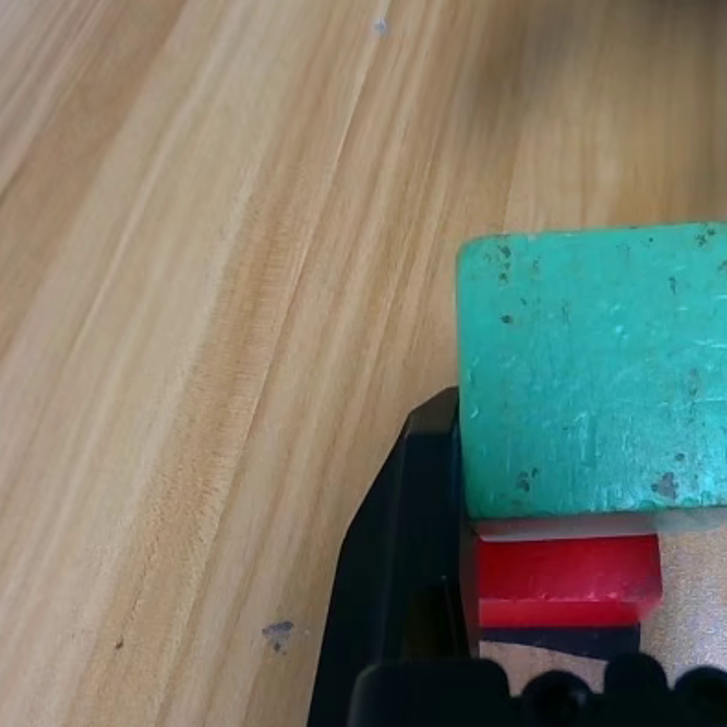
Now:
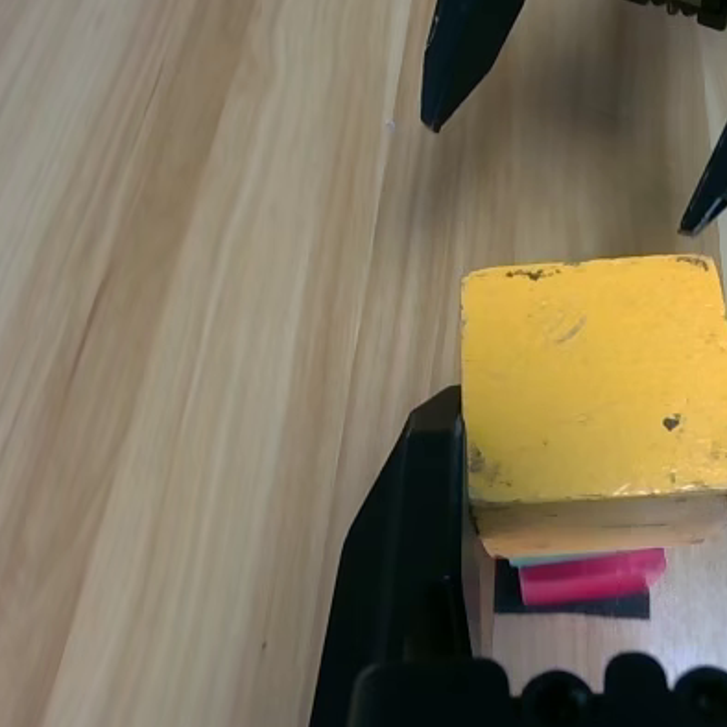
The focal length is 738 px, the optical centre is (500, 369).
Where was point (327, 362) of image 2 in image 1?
[262, 290]
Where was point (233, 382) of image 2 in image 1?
[143, 305]
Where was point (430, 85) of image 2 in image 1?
moved
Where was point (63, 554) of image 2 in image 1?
out of view
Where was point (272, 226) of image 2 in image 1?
[223, 127]
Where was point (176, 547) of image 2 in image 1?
[36, 500]
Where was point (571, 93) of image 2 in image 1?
[603, 0]
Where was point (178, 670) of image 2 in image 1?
[6, 660]
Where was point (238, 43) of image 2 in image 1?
out of view
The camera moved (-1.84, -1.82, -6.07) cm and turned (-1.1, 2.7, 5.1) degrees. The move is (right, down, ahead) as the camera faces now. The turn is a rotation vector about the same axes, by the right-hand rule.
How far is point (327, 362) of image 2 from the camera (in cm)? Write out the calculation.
Same point in image 1: (262, 290)
Lens distortion: small
Without the rotation = (262, 290) rotated by (1.1, -2.7, -5.1) degrees = (216, 298)
Disparity in x = 216 - 327 = -111 px
Pixels from centre = 216 - 500 = -284 px
Depth = (focal length * move right - pixels from centre * move ahead) / disparity = (738 * (-1.84) - (-284) * (-6.07)) / (-111) = (-1357.92 - 1723.88) / (-111) = -3081.8 / (-111) = 27.8 cm
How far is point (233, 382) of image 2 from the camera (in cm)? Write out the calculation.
Same point in image 1: (143, 305)
Lens distortion: small
Without the rotation = (143, 305) rotated by (1.1, -2.7, -5.1) degrees = (93, 323)
Disparity in x = 93 - 233 = -140 px
Pixels from centre = 93 - 500 = -407 px
Depth = (focal length * move right - pixels from centre * move ahead) / disparity = (738 * (-1.84) - (-407) * (-6.07)) / (-140) = (-1357.92 - 2470.49) / (-140) = -3828.41 / (-140) = 27.3 cm
